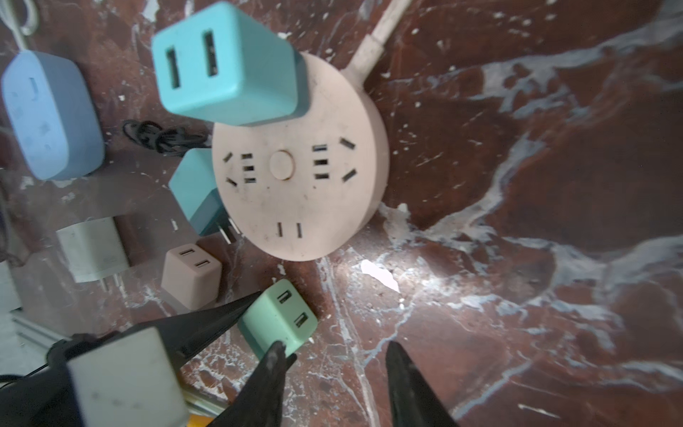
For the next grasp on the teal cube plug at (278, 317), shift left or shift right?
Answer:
Left
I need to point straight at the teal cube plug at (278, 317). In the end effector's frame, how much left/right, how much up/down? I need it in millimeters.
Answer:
37 millimeters to the left and 38 millimeters down
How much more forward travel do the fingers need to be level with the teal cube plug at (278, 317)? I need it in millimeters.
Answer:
49 millimeters
